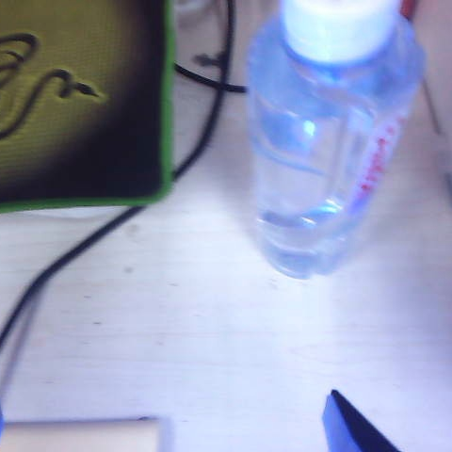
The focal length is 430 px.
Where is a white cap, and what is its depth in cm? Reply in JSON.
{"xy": [338, 23], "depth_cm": 11.3}
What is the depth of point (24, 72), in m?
0.285
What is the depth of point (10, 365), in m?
0.267
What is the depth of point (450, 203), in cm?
27.0
